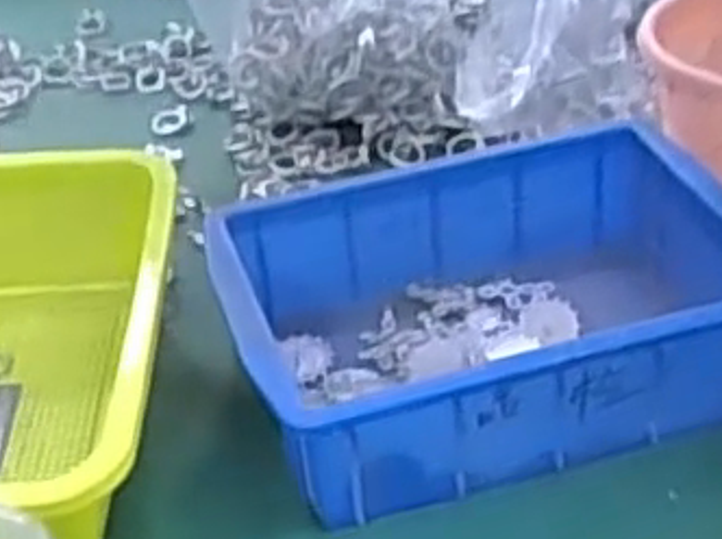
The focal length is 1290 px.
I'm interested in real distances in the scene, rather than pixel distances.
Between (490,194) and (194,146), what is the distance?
236 mm

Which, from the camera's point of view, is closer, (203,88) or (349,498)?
(349,498)

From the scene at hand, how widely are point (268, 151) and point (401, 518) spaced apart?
1.066 feet

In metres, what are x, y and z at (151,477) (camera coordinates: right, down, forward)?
(-0.095, 0.094, 0.578)

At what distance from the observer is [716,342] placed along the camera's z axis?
550 millimetres

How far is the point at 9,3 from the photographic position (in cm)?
101.3

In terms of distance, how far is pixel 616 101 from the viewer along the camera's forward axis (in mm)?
784

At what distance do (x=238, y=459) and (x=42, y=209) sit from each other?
191 millimetres

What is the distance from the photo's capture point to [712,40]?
78.3 centimetres

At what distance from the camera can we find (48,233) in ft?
2.272

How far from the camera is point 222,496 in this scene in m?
0.568

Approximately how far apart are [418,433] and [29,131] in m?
0.444

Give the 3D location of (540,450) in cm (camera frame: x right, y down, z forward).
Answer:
(7.8, 7.9, 55.8)

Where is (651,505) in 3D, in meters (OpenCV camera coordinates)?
(0.125, 0.101, 0.544)

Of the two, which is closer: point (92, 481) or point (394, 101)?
point (92, 481)

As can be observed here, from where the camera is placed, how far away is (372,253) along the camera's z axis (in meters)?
0.667

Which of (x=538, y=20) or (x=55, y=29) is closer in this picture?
(x=538, y=20)

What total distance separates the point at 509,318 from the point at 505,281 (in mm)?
38

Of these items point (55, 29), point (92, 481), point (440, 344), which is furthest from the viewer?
point (55, 29)

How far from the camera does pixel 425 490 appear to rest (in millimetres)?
547

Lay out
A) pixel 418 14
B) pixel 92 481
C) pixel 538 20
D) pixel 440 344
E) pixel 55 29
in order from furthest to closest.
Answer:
1. pixel 55 29
2. pixel 418 14
3. pixel 538 20
4. pixel 440 344
5. pixel 92 481

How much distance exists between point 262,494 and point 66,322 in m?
0.184

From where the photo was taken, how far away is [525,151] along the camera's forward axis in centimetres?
65.8
